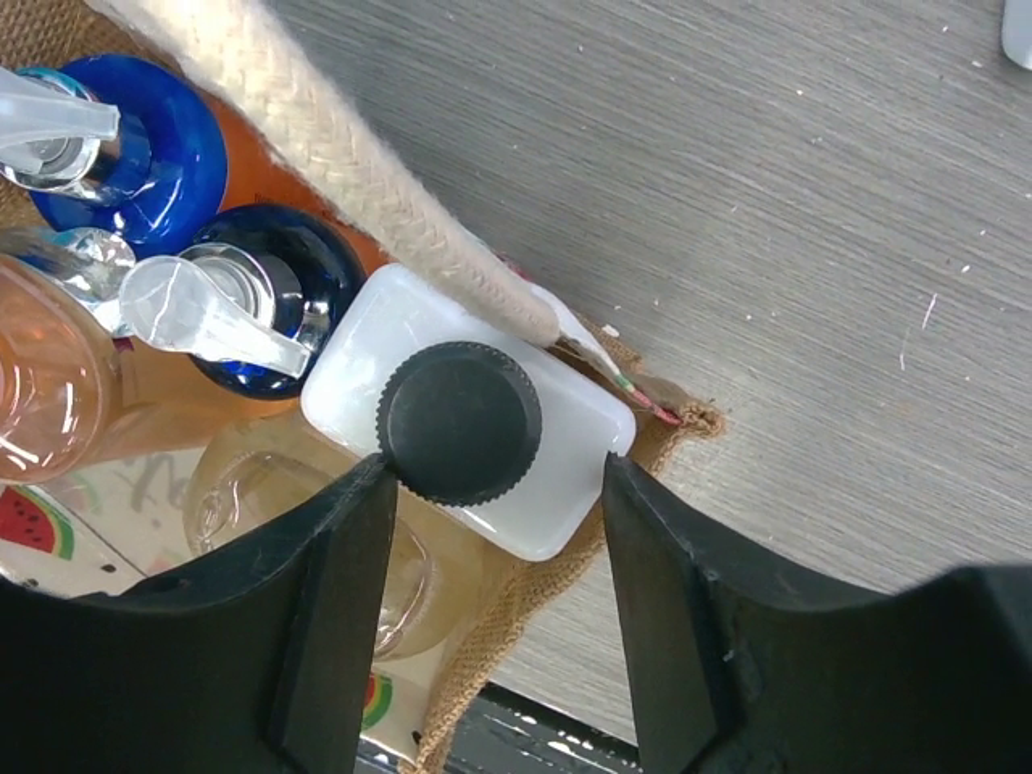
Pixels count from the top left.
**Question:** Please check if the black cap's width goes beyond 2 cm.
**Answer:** Yes.

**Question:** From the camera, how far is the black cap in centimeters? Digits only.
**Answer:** 13.0

